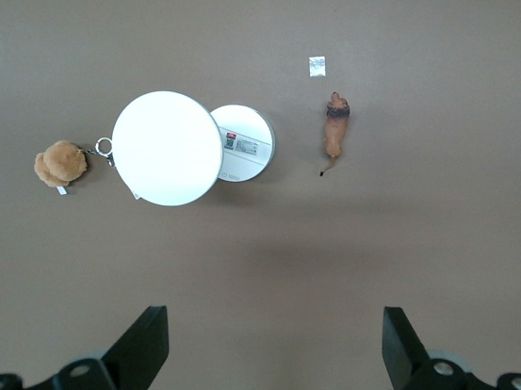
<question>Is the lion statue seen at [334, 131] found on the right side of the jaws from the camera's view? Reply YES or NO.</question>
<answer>YES.</answer>
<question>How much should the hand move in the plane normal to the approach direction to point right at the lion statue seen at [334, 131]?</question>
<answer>Right: 2.4 inches and up: 3.8 inches.</answer>
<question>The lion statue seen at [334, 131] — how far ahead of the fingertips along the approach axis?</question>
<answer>14.9 inches.</answer>
